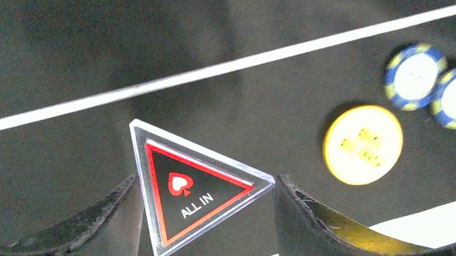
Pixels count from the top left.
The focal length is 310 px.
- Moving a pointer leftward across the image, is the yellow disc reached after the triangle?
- no
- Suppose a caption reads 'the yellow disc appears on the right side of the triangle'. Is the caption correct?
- yes
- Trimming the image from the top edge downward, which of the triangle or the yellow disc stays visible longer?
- the triangle
